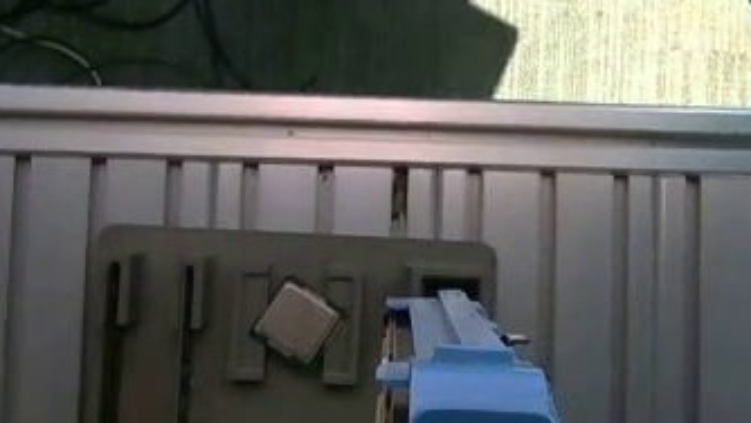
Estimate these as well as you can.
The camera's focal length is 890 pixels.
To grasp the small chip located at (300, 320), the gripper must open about 4 cm.
